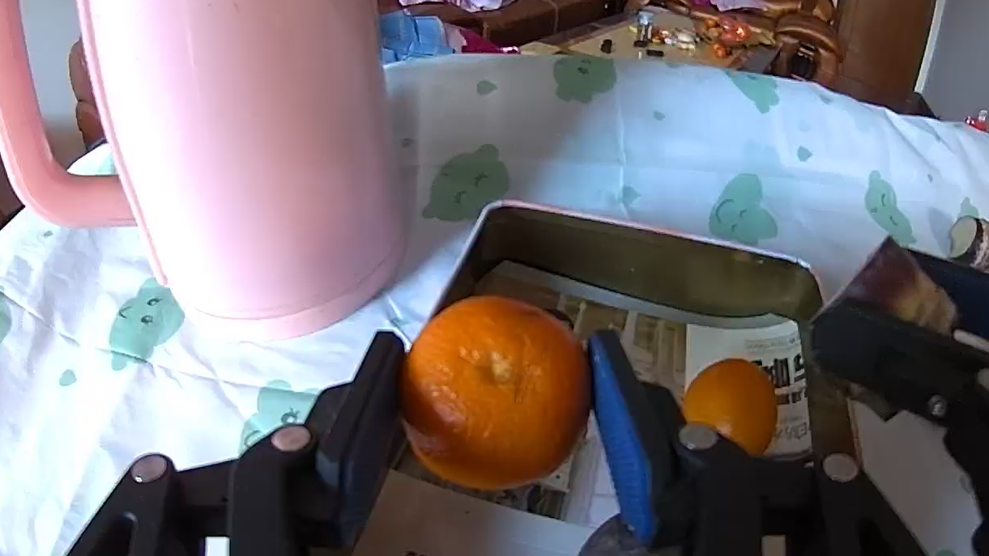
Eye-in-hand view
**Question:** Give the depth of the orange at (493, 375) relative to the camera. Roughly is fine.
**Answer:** 0.10 metres.

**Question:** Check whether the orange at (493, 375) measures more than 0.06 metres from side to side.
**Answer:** No.

